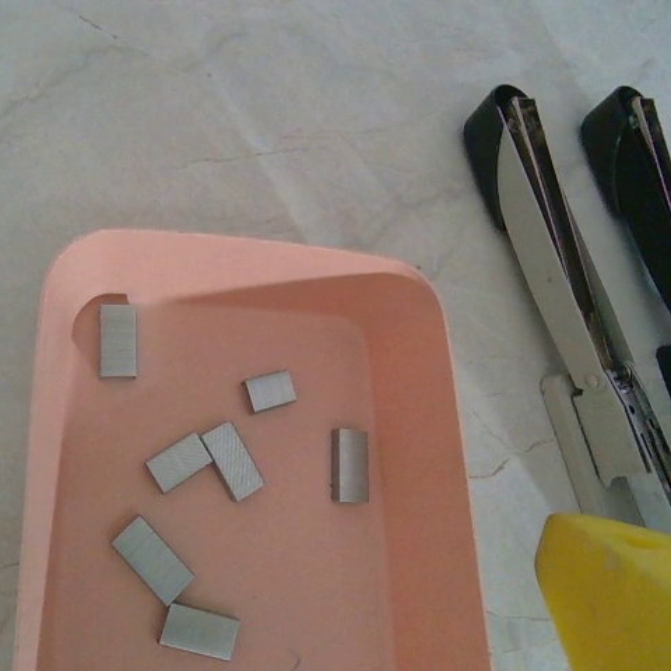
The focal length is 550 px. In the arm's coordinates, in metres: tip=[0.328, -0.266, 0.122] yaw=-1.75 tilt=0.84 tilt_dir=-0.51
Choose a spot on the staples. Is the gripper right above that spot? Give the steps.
Staples: pixel (231, 459)
Going straight down, the gripper lands at: (161, 536)
Error right in the picture ≈ 0.023 m
Error up in the picture ≈ 0.025 m
Picture right, in the arm's axes = (cos(yaw), sin(yaw)) = (cos(-1.75), sin(-1.75)) = (-0.178, -0.984)
Picture up, in the arm's axes = (-sin(yaw), cos(yaw)) = (0.984, -0.178)
Move = error right × picture right + error up × picture up = 0.023 × (-0.178, -0.984) + 0.025 × (0.984, -0.178) = (0.021, -0.027) m
Target = tip + move = (0.328, -0.266) + (0.021, -0.027) = (0.349, -0.293) m
Length of the move = √(0.021² + (-0.027)²) = 0.034 m
Lined up (within 0.02 m)? 0.034 ≥ 0.02, so no
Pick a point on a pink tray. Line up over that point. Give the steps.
Pink tray: pixel (238, 252)
Going straight down, the gripper lands at: (161, 536)
Error right in the picture ≈ 0.014 m
Error up in the picture ≈ 0.085 m
Picture right, in the arm's axes = (cos(yaw), sin(yaw)) = (cos(-1.75), sin(-1.75)) = (-0.178, -0.984)
Picture up, in the arm's axes = (-sin(yaw), cos(yaw)) = (0.984, -0.178)
Move = error right × picture right + error up × picture up = 0.014 × (-0.178, -0.984) + 0.085 × (0.984, -0.178) = (0.081, -0.029) m
Target = tip + move = (0.328, -0.266) + (0.081, -0.029) = (0.409, -0.295) m
Length of the move = √(0.081² + (-0.029)²) = 0.086 m
Lined up before the move (within 0.02 m)? 0.086 ≥ 0.02, so no
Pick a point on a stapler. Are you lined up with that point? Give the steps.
Stapler: pixel (545, 266)
Going straight down, the gripper lands at: (161, 536)
Error right in the picture ≈ 0.164 m
Error up in the picture ≈ 0.111 m
Picture right, in the arm's axes = (cos(yaw), sin(yaw)) = (cos(-1.75), sin(-1.75)) = (-0.178, -0.984)
Picture up, in the arm's axes = (-sin(yaw), cos(yaw)) = (0.984, -0.178)
Move = error right × picture right + error up × picture up = 0.164 × (-0.178, -0.984) + 0.111 × (0.984, -0.178) = (0.080, -0.181) m
Target = tip + move = (0.328, -0.266) + (0.080, -0.181) = (0.408, -0.447) m
Length of the move = √(0.080² + (-0.181)²) = 0.198 m
Lined up (within 0.02 m)? 0.198 ≥ 0.02, so no
